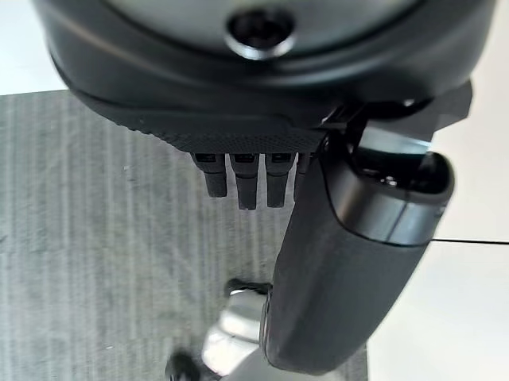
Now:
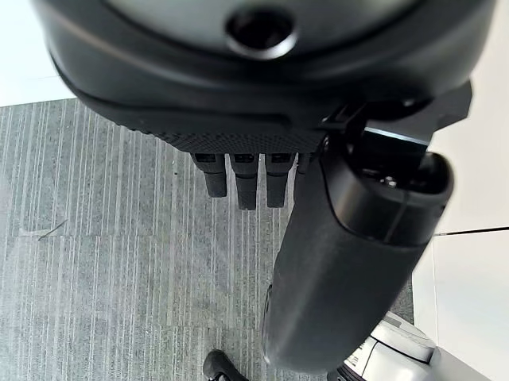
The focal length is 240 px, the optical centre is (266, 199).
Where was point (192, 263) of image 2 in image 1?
[153, 274]
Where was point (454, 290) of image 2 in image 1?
hidden
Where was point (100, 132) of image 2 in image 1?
[39, 134]
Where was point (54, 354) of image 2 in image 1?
[8, 379]
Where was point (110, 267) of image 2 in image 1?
[62, 284]
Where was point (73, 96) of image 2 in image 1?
[4, 94]
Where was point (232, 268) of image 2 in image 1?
[197, 276]
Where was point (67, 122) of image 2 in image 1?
[0, 124]
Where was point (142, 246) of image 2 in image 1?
[97, 259]
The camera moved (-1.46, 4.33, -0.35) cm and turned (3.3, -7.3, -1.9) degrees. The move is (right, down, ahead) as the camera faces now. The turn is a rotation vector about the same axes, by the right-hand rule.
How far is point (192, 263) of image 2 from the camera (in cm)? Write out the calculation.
In image 1: (153, 274)
Lens distortion: small
Without the rotation = (153, 274) rotated by (-3.3, 7.3, 1.9) degrees = (184, 282)
Shift in y = 282 - 263 = 19 px
Pixels from centre = 282 - 199 = 83 px
Depth = (focal length · move down - pixels from centre · move ahead) / shift = (240 · 4.33 - 83 · (-0.35)) / 19 = (1039.2 - (-29.05)) / 19 = 1068.25 / 19 = 56.2 cm
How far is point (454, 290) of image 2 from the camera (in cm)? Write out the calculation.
In image 1: hidden, so can't triangulate
Estimated depth ≈ 39.7 cm
